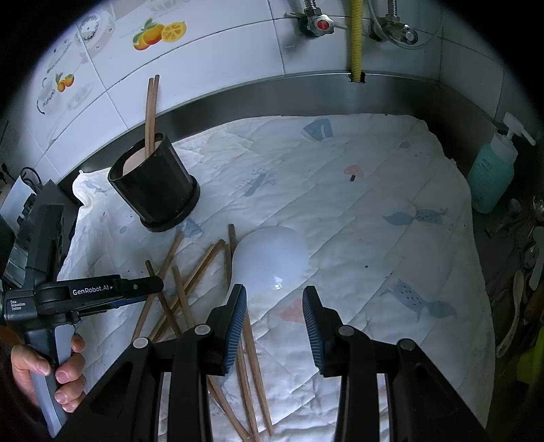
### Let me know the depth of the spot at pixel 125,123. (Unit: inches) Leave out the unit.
12

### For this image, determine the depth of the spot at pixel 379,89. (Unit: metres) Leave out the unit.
0.26

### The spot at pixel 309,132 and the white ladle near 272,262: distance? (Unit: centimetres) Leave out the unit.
22

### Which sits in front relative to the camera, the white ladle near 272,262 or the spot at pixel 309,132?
white ladle near 272,262

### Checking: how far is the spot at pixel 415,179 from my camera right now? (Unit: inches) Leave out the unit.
9

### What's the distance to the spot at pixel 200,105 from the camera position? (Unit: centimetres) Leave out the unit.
29

